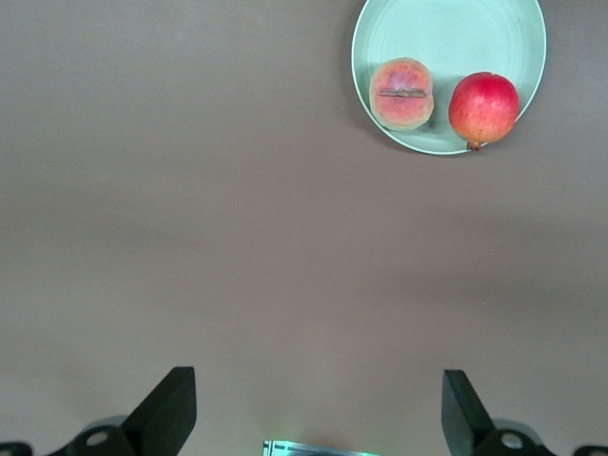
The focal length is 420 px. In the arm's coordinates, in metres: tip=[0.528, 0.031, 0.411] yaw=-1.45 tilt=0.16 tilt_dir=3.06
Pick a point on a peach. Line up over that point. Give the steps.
Peach: pixel (402, 100)
Spot straight below the gripper: (348, 188)
Error right in the picture ≈ 0.062 m
Error up in the picture ≈ 0.111 m
Picture right, in the arm's axes = (cos(yaw), sin(yaw)) = (cos(-1.45), sin(-1.45)) = (0.121, -0.993)
Picture up, in the arm's axes = (-sin(yaw), cos(yaw)) = (0.993, 0.121)
Move = error right × picture right + error up × picture up = 0.062 × (0.121, -0.993) + 0.111 × (0.993, 0.121) = (0.118, -0.048) m
Target = tip + move = (0.528, 0.031) + (0.118, -0.048) = (0.646, -0.017) m
Distance to move = √(0.118² + (-0.048)²) = 0.127 m
Already lined up (within 0.02 m)? 0.127 ≥ 0.02, so no
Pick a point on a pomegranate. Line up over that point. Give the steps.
Pomegranate: pixel (483, 108)
Spot straight below the gripper: (348, 188)
Error right in the picture ≈ 0.150 m
Error up in the picture ≈ 0.103 m
Picture right, in the arm's axes = (cos(yaw), sin(yaw)) = (cos(-1.45), sin(-1.45)) = (0.121, -0.993)
Picture up, in the arm's axes = (-sin(yaw), cos(yaw)) = (0.993, 0.121)
Move = error right × picture right + error up × picture up = 0.150 × (0.121, -0.993) + 0.103 × (0.993, 0.121) = (0.120, -0.136) m
Target = tip + move = (0.528, 0.031) + (0.120, -0.136) = (0.648, -0.105) m
Distance to move = √(0.120² + (-0.136)²) = 0.181 m
Already lined up (within 0.02 m)? 0.181 ≥ 0.02, so no
